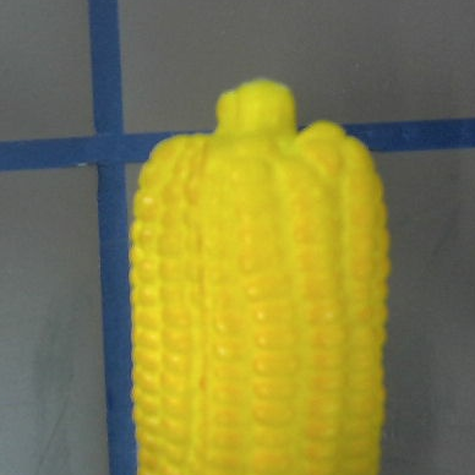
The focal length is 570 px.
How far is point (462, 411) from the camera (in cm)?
19.5
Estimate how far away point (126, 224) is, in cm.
19.5
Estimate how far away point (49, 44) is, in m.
0.193
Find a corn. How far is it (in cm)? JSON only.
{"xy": [260, 263], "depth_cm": 9.3}
